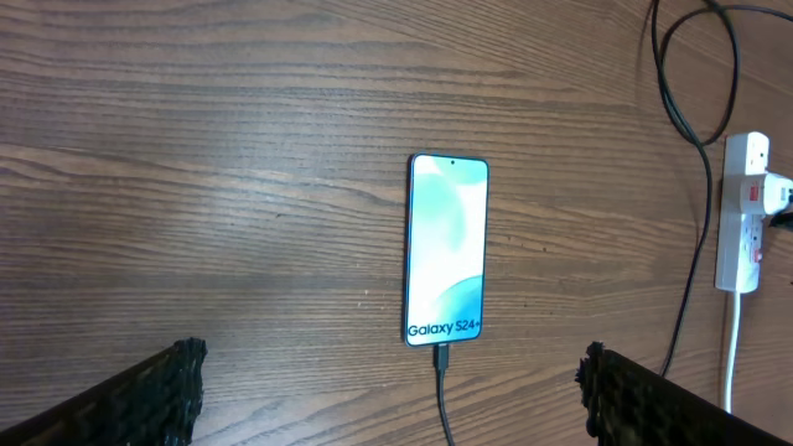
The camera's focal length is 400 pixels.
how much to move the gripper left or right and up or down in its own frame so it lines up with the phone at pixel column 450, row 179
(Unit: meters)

Right: 0.044 m, down: 0.042 m

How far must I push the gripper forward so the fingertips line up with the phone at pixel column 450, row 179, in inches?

9.7 in

